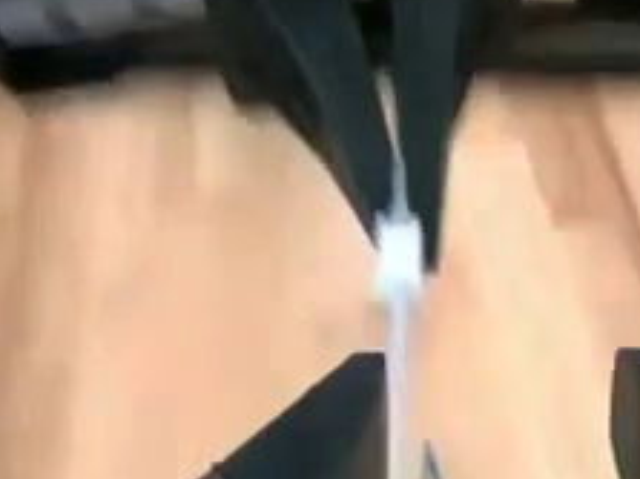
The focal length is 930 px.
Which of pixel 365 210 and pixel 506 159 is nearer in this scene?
pixel 365 210

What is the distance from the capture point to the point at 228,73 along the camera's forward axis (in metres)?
0.217

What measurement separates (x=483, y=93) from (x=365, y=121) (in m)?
0.378

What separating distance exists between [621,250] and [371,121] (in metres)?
0.311

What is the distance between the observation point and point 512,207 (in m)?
0.473

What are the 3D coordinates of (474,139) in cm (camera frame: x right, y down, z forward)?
(8.7, -5.6, 51.0)

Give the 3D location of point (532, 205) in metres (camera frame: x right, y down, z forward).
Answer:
(0.111, -0.018, 0.475)

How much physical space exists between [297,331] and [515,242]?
122 millimetres

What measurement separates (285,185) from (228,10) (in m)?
0.273

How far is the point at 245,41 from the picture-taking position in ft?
0.681

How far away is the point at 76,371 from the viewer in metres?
0.390

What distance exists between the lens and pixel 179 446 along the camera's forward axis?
36.7 cm

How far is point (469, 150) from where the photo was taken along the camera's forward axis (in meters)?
0.502

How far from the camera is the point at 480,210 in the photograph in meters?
0.470

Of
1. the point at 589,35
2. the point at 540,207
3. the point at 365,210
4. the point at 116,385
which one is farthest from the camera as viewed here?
the point at 589,35

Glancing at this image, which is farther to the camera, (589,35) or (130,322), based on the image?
(589,35)

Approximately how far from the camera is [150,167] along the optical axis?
47.8 centimetres

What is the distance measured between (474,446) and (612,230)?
0.154m

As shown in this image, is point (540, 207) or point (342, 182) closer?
point (342, 182)

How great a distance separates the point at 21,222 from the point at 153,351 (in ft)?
0.330

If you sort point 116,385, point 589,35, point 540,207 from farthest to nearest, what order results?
point 589,35, point 540,207, point 116,385

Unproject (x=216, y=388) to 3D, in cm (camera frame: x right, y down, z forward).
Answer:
(-4.1, 6.1, 38.6)

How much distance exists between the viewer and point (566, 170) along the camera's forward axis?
1.626 ft
